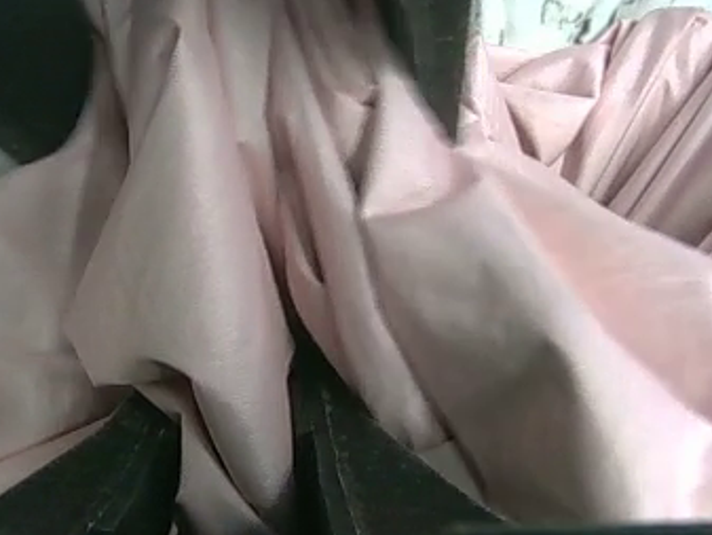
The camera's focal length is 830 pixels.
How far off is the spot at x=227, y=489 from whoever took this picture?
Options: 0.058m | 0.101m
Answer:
0.101m
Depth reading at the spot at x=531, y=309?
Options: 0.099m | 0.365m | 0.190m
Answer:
0.099m
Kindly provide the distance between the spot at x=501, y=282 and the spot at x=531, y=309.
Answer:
0.005m
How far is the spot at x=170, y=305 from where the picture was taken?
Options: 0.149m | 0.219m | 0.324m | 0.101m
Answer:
0.101m
